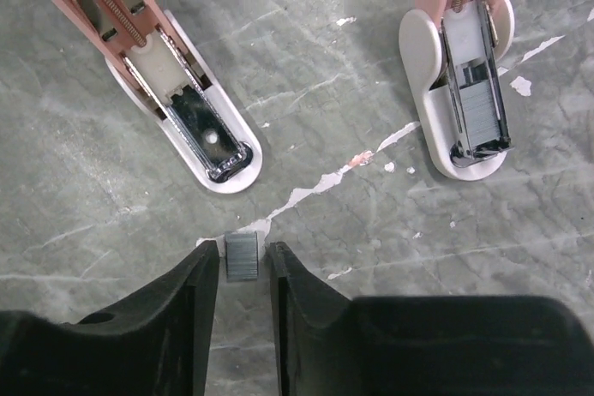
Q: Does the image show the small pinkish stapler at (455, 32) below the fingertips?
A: no
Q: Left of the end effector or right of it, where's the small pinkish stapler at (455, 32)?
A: right
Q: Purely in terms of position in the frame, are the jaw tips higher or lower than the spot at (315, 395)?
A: higher
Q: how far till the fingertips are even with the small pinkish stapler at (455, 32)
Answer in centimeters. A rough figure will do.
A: 4
